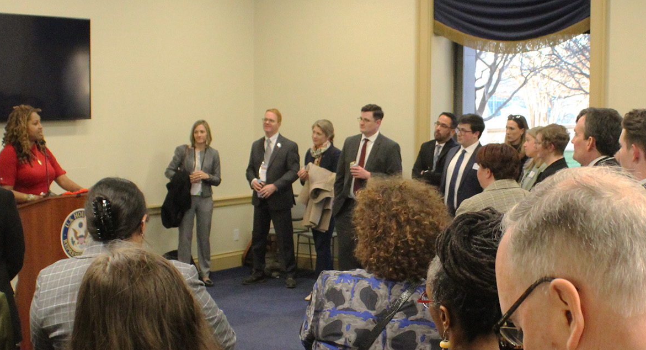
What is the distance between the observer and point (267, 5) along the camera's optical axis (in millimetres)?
9769

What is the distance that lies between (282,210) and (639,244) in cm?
790

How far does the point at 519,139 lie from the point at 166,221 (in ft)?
11.0

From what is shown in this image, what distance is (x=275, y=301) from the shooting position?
314 inches

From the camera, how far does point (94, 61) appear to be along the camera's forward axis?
839 centimetres

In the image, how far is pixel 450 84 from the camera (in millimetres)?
9108

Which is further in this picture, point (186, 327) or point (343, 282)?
point (343, 282)

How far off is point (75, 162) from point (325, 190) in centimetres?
219

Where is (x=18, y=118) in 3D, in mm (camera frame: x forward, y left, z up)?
(6944, 2176, 396)

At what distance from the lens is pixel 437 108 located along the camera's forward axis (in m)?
8.90

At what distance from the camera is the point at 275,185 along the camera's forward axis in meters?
8.70

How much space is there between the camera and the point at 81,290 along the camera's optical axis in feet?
4.68

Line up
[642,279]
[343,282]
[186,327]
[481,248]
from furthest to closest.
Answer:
[343,282] > [481,248] > [186,327] > [642,279]

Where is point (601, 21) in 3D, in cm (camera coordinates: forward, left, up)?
(767, -239, 133)

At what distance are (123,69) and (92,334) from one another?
24.5ft

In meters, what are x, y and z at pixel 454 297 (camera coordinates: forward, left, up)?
(1.74, -0.25, -0.24)

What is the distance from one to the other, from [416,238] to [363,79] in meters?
6.96

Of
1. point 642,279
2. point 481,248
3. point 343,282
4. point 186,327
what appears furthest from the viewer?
point 343,282

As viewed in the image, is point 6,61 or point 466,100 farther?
point 466,100

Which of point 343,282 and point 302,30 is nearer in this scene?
point 343,282

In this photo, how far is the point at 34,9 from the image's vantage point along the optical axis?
7943mm

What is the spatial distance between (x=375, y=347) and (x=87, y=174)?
654 centimetres

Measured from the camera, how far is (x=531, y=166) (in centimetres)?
649
